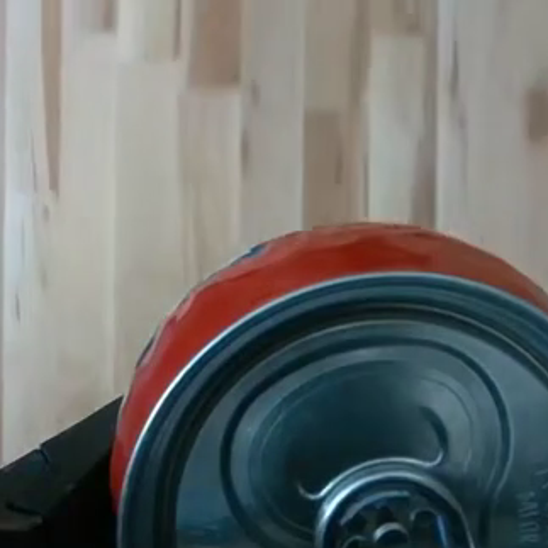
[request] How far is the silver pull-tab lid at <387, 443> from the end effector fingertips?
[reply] 4.0 centimetres, roughly.
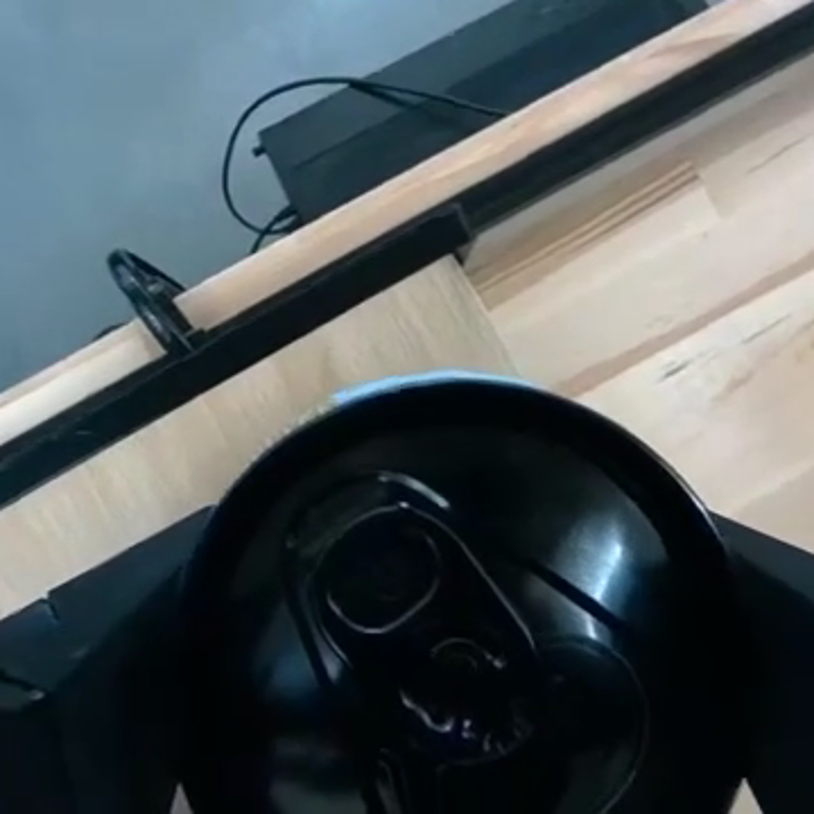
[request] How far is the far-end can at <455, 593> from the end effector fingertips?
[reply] 2.4 centimetres, roughly.
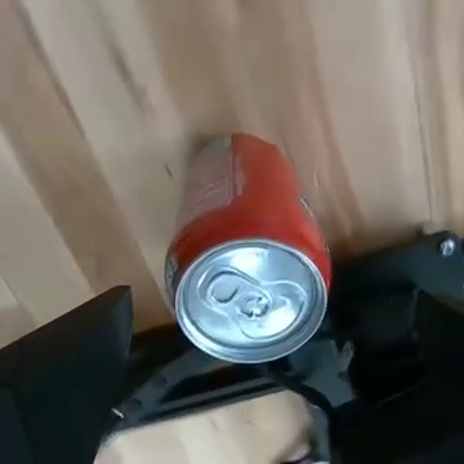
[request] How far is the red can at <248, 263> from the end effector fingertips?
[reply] 3.5 centimetres, roughly.
